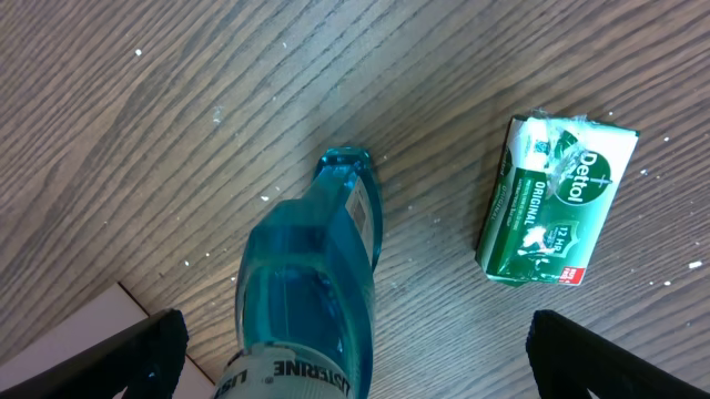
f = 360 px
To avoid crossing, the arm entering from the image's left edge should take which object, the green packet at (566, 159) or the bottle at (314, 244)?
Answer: the bottle
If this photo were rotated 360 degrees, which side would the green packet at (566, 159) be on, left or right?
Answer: right
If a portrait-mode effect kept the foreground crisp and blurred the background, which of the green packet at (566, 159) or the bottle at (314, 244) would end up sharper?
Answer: the bottle
